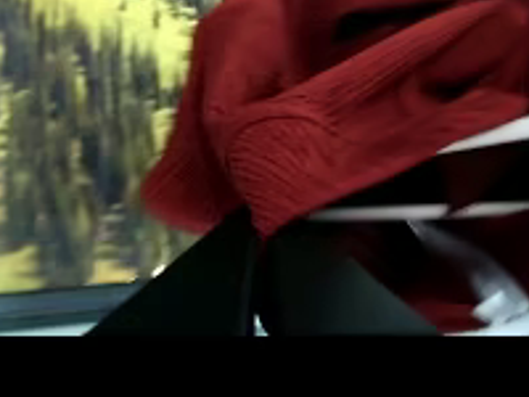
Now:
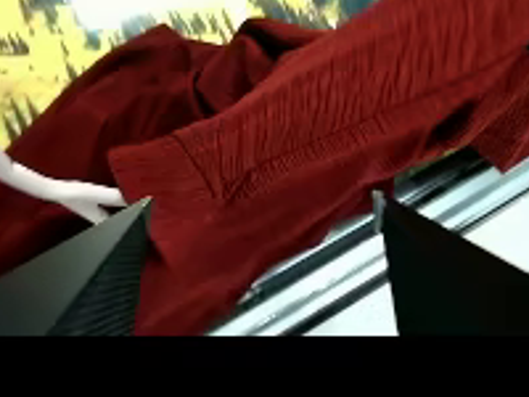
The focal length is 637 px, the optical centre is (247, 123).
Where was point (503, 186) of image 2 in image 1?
out of view
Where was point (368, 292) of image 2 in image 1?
out of view
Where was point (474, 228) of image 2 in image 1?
out of view
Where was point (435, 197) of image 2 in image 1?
out of view
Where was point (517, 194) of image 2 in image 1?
out of view
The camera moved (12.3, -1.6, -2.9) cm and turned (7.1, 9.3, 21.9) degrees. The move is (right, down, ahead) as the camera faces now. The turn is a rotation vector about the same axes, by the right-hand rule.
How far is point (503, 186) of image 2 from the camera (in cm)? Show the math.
Match in image 1: out of view, so can't triangulate
Depth: about 61.7 cm
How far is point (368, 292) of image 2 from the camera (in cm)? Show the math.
Match in image 1: out of view, so can't triangulate
Depth: about 57.9 cm
